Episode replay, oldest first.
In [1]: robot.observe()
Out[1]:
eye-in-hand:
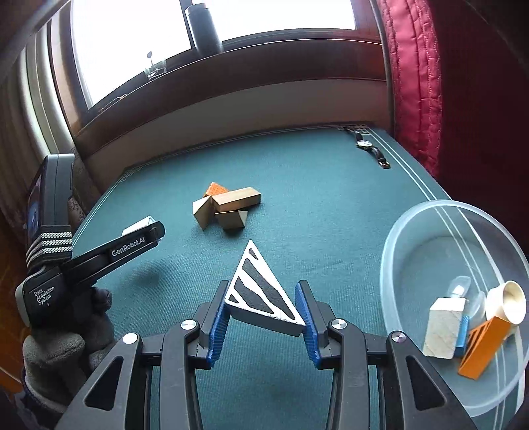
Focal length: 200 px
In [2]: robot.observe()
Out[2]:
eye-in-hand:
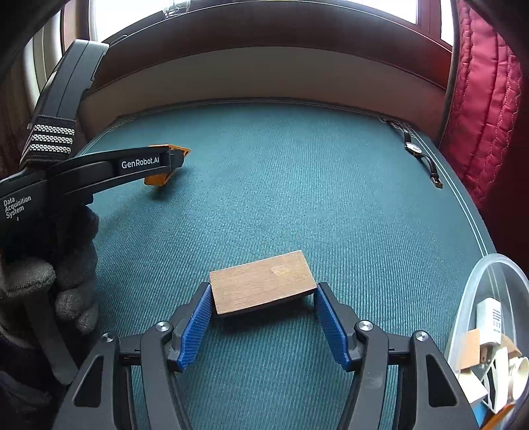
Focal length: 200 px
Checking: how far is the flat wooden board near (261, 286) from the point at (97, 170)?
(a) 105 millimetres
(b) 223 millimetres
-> a
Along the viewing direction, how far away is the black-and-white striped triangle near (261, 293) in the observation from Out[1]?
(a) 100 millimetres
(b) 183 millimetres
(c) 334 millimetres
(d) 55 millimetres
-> a
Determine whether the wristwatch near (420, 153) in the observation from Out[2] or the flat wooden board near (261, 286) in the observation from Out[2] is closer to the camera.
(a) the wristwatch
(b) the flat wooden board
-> b
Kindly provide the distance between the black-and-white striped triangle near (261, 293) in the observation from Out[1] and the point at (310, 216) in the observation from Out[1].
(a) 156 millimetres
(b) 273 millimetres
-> a
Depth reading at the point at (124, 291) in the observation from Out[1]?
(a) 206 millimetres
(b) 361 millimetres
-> a
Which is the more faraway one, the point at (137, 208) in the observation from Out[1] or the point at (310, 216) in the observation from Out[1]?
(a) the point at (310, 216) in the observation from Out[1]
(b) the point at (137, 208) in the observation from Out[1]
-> b
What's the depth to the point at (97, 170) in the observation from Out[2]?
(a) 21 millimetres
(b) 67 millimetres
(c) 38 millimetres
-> b
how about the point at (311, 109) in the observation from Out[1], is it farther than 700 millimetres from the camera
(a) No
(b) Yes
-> a
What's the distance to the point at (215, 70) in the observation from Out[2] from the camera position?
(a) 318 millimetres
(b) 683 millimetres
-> a
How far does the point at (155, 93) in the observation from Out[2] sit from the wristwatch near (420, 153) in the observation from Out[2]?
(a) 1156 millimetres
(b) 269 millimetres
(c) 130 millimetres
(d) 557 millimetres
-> d
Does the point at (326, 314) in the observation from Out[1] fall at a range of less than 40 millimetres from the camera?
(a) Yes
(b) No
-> b
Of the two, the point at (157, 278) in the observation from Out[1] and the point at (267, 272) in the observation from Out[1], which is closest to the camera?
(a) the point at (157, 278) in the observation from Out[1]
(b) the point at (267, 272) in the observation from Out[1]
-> b
